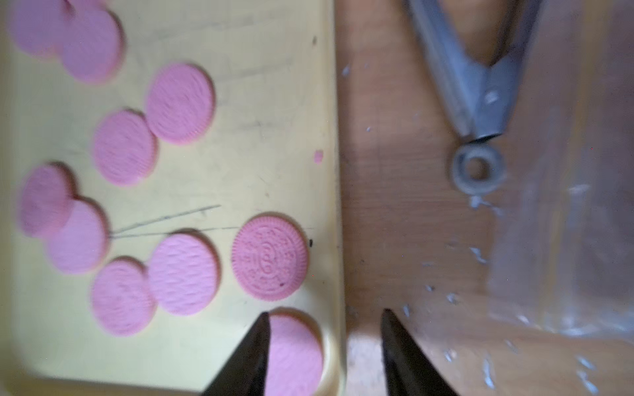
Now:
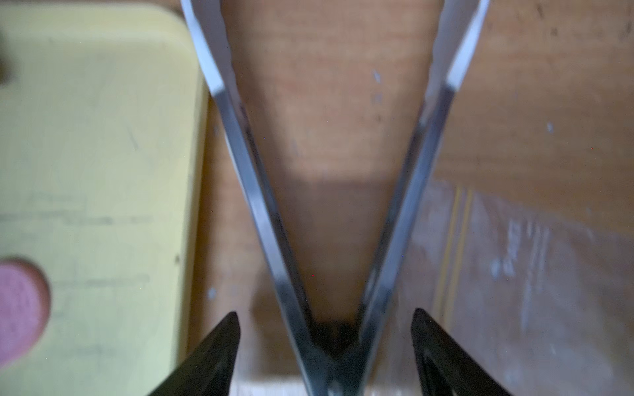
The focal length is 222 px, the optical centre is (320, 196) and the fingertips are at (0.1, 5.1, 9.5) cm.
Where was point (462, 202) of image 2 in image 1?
out of view
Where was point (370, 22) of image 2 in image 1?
out of view
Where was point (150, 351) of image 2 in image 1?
[301, 119]
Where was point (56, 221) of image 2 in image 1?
[208, 29]
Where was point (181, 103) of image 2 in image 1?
out of view
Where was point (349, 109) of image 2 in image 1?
out of view
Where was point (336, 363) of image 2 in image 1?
[492, 69]
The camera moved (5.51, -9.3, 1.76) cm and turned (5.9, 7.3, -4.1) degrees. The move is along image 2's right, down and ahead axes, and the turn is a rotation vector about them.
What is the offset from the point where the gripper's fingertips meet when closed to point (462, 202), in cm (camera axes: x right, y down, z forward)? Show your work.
Match in image 1: out of view, so can't triangulate
Depth ≈ 10.9 cm
Right of the camera = (x - centre x) × depth / focal length = (462 - 320) × 10.9 / 222 = 7.0 cm
Down from the camera = (y - centre y) × depth / focal length = (202 - 196) × 10.9 / 222 = 0.3 cm
From the fingertips = (right, down, depth) - fingertips = (7.0, 0.3, 10.9) - (0.1, 5.1, 9.5) = (6.9, -4.8, 1.4) cm
Between the fingers? no
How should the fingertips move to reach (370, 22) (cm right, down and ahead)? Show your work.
Match in image 1: out of view, so can't triangulate
Depth ≈ 12.2 cm
Right of the camera ≈ 2.7 cm
Down from the camera ≈ -8.9 cm
From the fingertips = (right, down, depth) - fingertips = (2.7, -8.9, 12.2) - (0.1, 5.1, 9.5) = (2.6, -14.0, 2.7) cm
Between the fingers? no
